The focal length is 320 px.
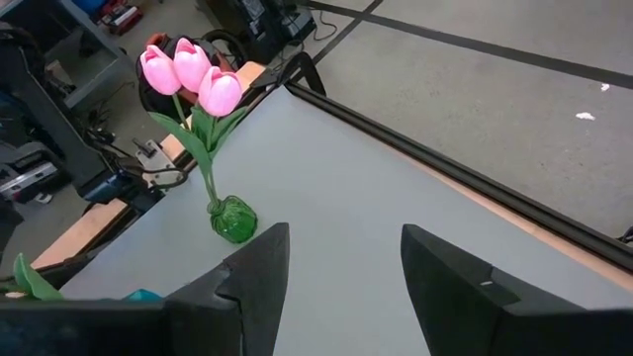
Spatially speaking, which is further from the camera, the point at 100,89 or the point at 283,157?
the point at 100,89

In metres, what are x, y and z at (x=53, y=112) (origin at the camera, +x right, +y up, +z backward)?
(-0.434, 0.111, -0.519)

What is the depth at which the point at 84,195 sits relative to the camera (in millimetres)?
521

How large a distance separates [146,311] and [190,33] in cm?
335.1

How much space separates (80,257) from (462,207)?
66.4 cm

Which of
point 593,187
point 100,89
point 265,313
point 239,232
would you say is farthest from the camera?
point 100,89

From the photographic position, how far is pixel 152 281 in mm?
545

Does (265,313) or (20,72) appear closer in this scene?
(265,313)

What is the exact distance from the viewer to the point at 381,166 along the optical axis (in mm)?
512

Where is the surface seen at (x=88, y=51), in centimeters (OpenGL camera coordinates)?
(-184.5, 102.6, -253.9)

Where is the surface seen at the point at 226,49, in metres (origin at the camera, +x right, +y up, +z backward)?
(-0.573, 0.808, -1.981)

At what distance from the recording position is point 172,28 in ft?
10.109

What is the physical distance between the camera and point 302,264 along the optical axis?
0.473 m

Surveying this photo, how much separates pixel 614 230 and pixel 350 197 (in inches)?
44.30

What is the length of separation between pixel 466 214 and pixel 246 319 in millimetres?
424

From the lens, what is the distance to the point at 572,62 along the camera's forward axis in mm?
1455

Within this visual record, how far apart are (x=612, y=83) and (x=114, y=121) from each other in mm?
3134

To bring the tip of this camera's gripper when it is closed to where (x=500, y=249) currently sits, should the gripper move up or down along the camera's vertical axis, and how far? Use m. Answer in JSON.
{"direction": "down", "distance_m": 0.068}

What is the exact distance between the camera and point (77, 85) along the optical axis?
2.300 meters

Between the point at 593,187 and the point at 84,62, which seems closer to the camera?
the point at 593,187

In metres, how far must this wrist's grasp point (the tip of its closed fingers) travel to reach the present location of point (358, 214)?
0.379

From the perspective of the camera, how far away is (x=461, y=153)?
141.1 centimetres

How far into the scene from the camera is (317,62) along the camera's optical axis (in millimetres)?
2090

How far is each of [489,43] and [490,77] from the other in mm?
259

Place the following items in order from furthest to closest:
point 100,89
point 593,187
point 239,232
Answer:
point 100,89 > point 593,187 > point 239,232

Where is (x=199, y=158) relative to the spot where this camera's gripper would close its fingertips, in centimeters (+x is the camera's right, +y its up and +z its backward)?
(-14.8, 4.3, -26.1)

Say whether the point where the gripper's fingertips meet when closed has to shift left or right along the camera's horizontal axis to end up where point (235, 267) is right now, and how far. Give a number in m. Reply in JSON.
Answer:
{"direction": "left", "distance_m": 0.029}
